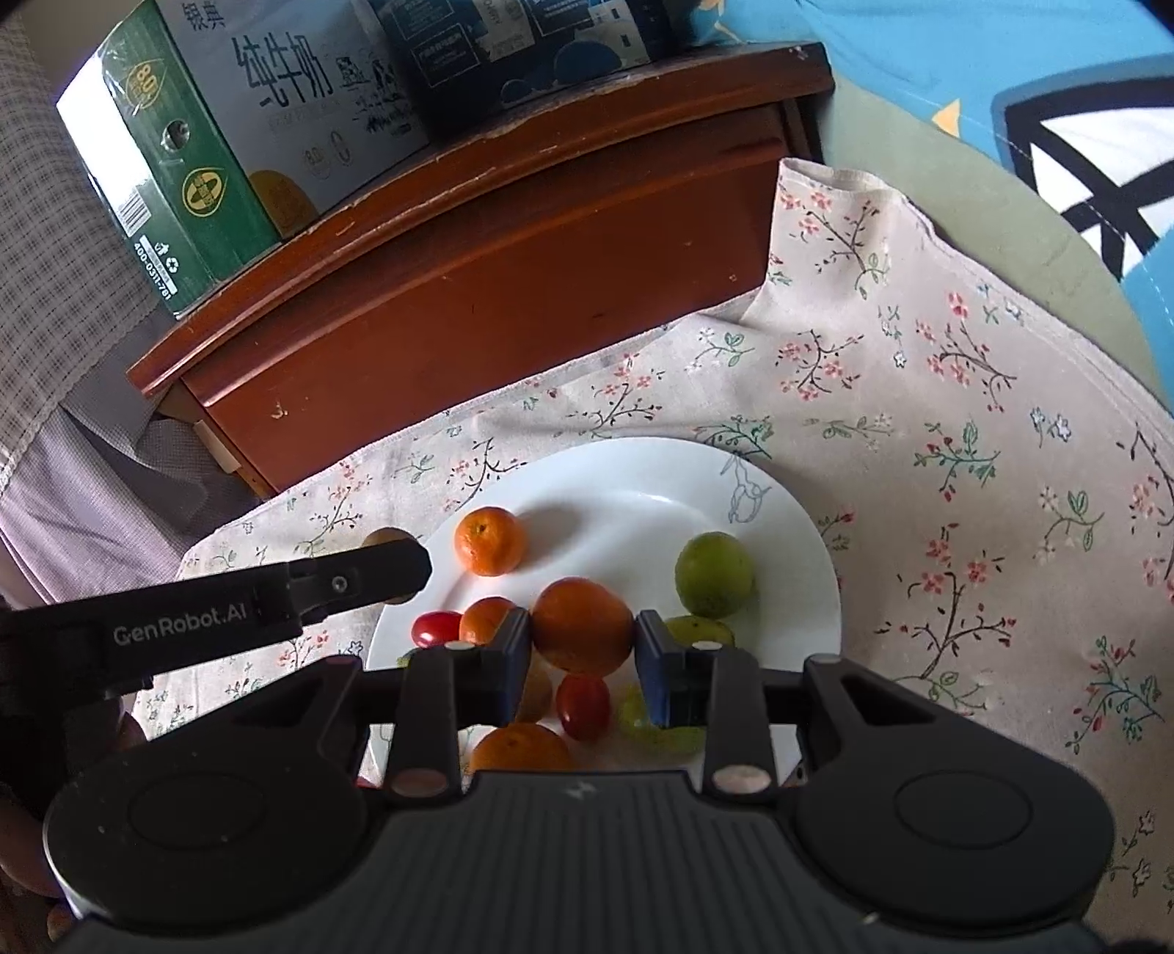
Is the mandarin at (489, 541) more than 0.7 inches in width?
yes
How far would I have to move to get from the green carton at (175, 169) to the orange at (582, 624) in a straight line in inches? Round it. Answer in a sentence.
The segment joining the green carton at (175, 169) and the orange at (582, 624) has a length of 13 inches.
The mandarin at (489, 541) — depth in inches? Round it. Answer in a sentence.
The range from the camera to the mandarin at (489, 541) is 10 inches.
